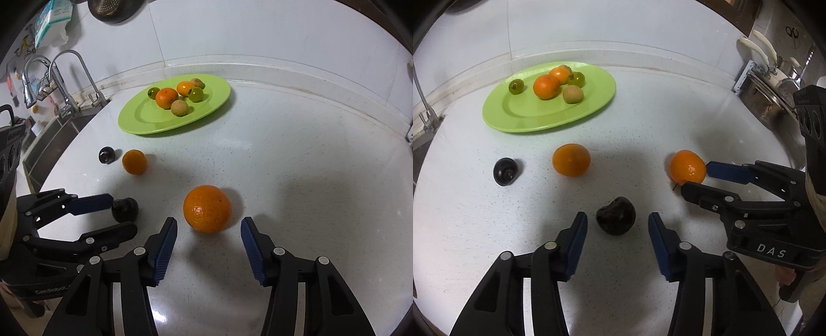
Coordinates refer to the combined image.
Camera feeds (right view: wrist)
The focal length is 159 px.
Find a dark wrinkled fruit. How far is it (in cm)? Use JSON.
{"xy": [616, 219], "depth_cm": 11.3}
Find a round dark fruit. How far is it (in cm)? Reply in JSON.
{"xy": [505, 171], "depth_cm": 12.1}
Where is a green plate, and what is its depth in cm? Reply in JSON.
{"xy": [594, 103], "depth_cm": 19.2}
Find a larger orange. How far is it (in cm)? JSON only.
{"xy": [688, 167], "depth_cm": 13.9}
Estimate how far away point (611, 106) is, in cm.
22.1
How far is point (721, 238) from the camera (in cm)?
14.0
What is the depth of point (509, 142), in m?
0.161
